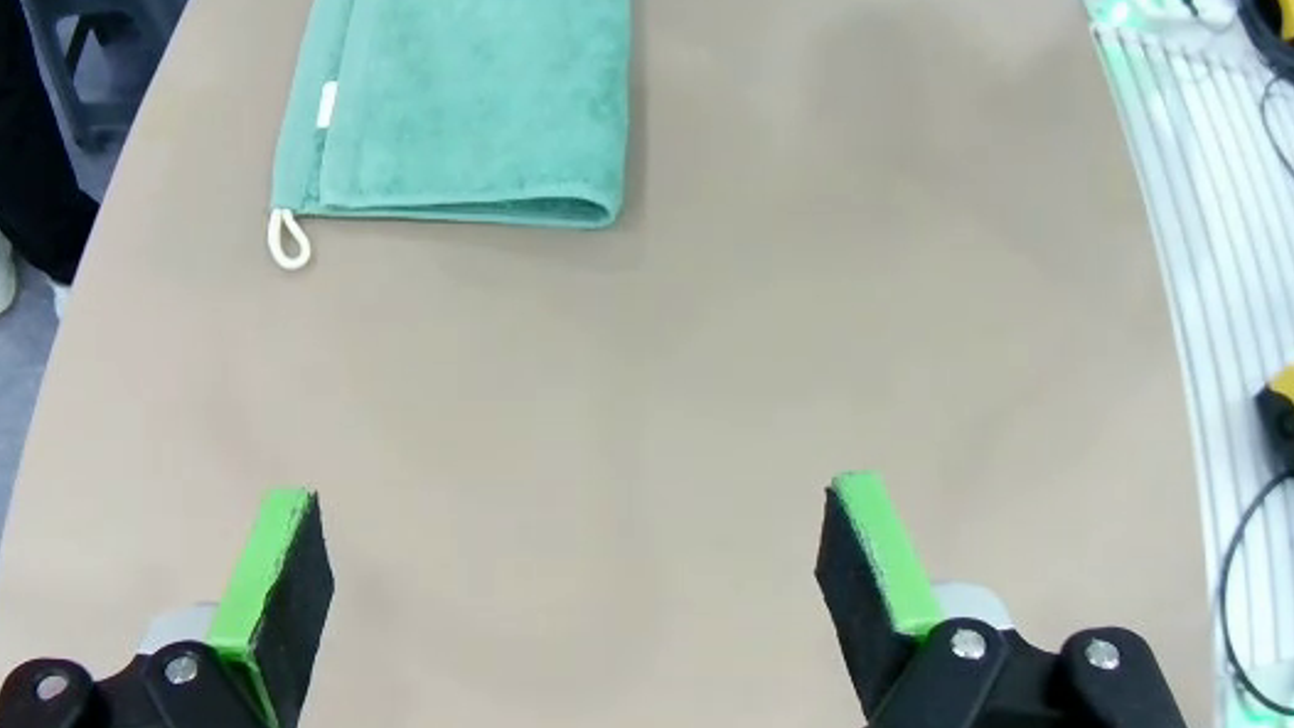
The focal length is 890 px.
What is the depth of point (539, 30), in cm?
49.5
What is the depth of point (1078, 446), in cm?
39.6
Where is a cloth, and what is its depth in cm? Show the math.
Location: (463, 65)
Edges: (311, 16), (628, 26)
Size in the image = sqrt((628 - 311)^2 + (26 - 16)^2) = 317 px
Actual size ≈ 18.6 cm
Depth = focal length * actual size / size in the image = 890 * 18.6 / 317 = 52.2 cm
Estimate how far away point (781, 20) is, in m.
0.518
